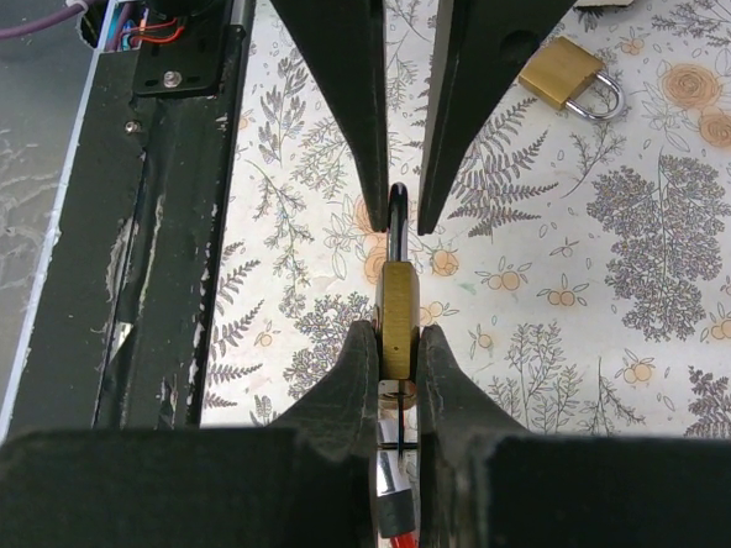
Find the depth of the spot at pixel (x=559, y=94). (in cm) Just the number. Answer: 36.2
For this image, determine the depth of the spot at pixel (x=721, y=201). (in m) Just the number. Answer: 0.329
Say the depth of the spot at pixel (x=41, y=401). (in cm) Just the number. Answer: 36.0
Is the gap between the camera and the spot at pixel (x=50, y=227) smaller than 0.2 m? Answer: nope
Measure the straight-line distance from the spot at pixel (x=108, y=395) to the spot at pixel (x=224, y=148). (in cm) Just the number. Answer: 19.1
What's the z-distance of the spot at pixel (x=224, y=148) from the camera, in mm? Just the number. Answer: 411
